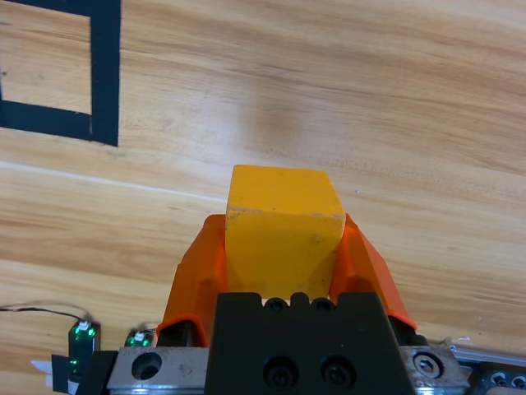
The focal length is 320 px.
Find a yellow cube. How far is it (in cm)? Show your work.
Location: (285, 214)
Opposite edges: (226, 229), (341, 237)
Span in the image = √((341 - 226)² + (237 - 229)²) = 115 px
Physical span ≈ 4.1 cm
Distance = focal length × physical span / span in the image = 320 × 4.1 / 115 = 11.4 cm
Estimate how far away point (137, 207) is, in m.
0.260
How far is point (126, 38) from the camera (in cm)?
21.1
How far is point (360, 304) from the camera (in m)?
0.079
